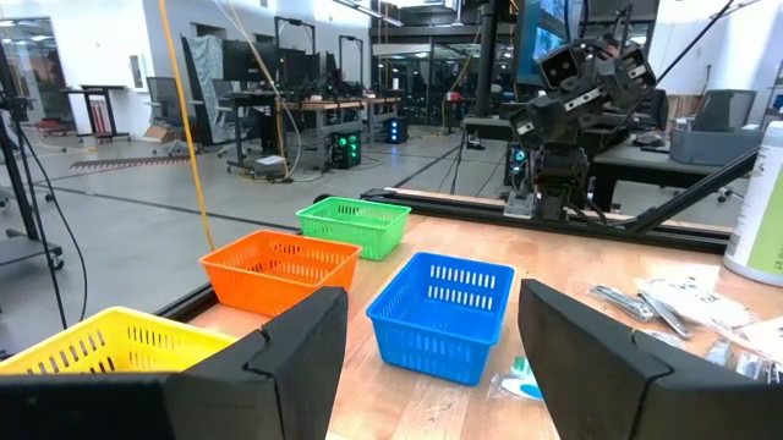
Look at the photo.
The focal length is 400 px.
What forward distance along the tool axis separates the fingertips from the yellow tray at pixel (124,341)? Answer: 18.5 cm
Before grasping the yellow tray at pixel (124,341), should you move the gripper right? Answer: no
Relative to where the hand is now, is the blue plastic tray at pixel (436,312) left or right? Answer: right
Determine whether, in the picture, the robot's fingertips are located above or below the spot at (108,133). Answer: below
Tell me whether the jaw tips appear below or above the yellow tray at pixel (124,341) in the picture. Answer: above
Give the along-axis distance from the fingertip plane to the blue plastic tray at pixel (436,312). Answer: 28.9 cm
